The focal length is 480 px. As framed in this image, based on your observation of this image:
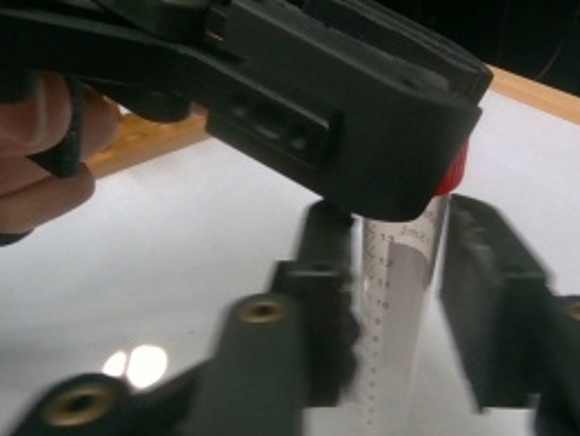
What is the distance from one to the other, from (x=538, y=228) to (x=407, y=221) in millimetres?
277

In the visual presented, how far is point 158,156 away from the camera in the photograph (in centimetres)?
42.4

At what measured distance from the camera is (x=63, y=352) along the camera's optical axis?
27.4 cm

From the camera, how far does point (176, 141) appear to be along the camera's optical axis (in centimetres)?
42.8

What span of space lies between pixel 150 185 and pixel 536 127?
0.336 meters

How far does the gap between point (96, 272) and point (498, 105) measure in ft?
1.246

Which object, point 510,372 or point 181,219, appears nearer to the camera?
point 510,372

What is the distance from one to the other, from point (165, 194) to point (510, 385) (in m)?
0.337

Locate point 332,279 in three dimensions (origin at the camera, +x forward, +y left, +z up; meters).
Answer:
(0.072, -0.006, -0.009)

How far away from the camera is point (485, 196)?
1.131ft

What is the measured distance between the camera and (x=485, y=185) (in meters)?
0.354

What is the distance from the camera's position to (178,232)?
0.343 metres

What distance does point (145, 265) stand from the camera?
1.053 feet

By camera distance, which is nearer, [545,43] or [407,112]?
[407,112]

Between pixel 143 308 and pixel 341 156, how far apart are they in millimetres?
242

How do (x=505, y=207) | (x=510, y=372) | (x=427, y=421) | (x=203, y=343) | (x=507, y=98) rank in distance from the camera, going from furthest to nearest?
(x=507, y=98), (x=505, y=207), (x=203, y=343), (x=427, y=421), (x=510, y=372)

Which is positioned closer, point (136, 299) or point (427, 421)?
point (427, 421)

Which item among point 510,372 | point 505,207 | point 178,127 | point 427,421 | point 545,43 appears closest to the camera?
point 510,372

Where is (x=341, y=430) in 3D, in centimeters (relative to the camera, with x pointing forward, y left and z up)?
(22.0, -2.4, -9.7)

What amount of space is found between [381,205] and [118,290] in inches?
10.17

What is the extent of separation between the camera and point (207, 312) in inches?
11.19

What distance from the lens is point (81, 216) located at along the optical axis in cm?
36.8

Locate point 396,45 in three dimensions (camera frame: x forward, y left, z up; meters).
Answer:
(0.102, -0.023, 0.037)
